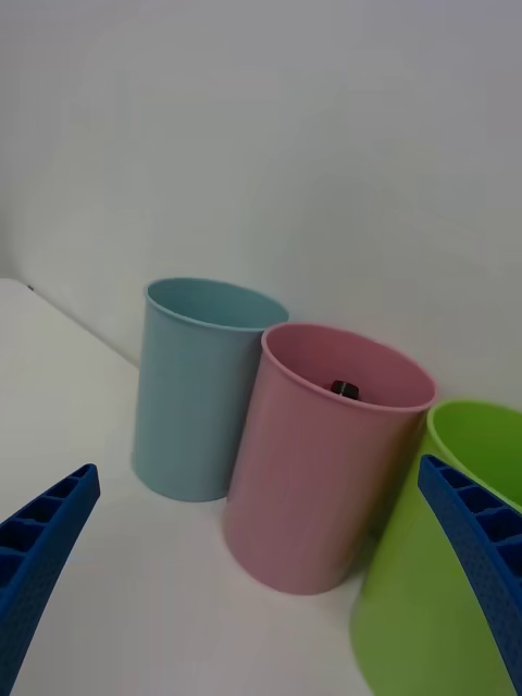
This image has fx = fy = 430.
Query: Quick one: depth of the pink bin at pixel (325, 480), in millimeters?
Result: 363
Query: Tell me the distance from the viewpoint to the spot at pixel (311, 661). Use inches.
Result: 14.3
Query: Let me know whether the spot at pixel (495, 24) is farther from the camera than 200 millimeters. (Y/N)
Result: Y
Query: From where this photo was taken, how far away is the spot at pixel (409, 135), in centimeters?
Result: 41.2
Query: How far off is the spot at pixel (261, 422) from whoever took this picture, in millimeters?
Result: 390
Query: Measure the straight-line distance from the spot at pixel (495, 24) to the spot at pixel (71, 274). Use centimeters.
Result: 77.1
